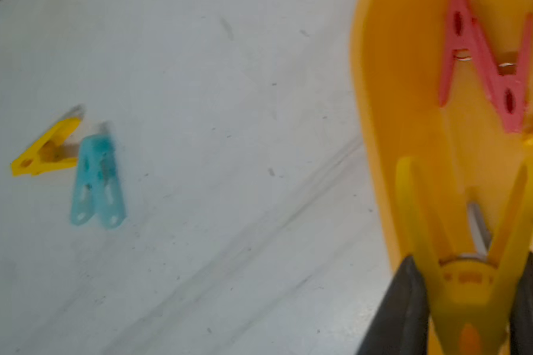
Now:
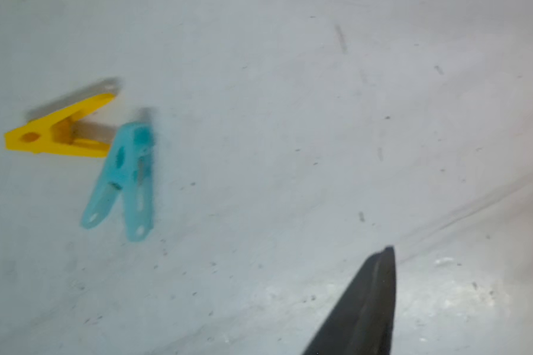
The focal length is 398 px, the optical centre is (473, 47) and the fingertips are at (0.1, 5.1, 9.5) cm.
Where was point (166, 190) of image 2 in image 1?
[129, 184]
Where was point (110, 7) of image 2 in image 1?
[65, 51]
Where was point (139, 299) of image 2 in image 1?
[127, 276]
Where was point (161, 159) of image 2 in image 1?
[121, 160]
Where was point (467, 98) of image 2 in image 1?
[330, 52]
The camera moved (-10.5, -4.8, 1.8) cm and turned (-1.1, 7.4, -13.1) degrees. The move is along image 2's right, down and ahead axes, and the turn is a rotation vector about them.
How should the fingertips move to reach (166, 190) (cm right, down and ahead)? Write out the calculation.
Match in image 1: (129, 184)
Lens distortion: small
With the camera's turn undone = (129, 184) rotated by (1.1, -7.4, 13.1) degrees = (4, 95)
Parallax in x = 4 − 166 = -162 px
Pixels from centre = 4 − 473 = -469 px
Depth = (focal length × move right − pixels from centre × move ahead) / parallax = (398 × (-10.5) − (-469) × 1.8) / (-162) = (-4179 − (-844.2)) / (-162) = -3334.8 / (-162) = 20.6 cm
Right of the camera ≈ -15.9 cm
Down from the camera ≈ 6.9 cm
Offset = (right, down, depth) − fingertips = (-15.9, 6.9, 20.6) − (0.1, 5.1, 9.5) = (-16.0, 1.8, 11.1) cm
Is that point where the fingertips would close? no
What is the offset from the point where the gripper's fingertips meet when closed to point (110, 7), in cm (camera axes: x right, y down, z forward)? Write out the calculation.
Match in image 1: (65, 51)
Lens distortion: small
With the camera's turn undone = (65, 51) rotated by (1.1, -7.4, 13.1) degrees = (-45, -71)
Parallax in x = -45 − 110 = -155 px
Pixels from centre = -45 − 473 = -518 px
Depth = (focal length × move right − pixels from centre × move ahead) / parallax = (398 × (-10.5) − (-518) × 1.8) / (-155) = (-4179 − (-932.4)) / (-155) = -3246.6 / (-155) = 20.9 cm
Right of the camera = (x − centre x) × depth / focal length = (110 − 473) × 20.9 / 398 = -19.1 cm
Down from the camera = (y − centre y) × depth / focal length = (7 − 47) × 20.9 / 398 = -2.1 cm
Offset = (right, down, depth) − fingertips = (-19.1, -2.1, 20.9) − (0.1, 5.1, 9.5) = (-19.2, -7.2, 11.4) cm
Is that point where the fingertips would close? no
